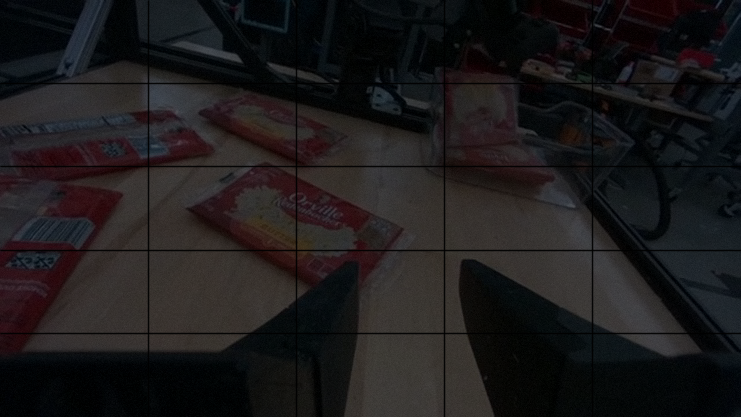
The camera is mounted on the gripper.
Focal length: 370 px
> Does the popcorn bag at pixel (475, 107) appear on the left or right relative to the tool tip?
Right.
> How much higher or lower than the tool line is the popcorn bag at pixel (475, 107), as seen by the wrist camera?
12 mm up.
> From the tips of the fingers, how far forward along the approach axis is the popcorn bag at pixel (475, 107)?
Approximately 388 mm.
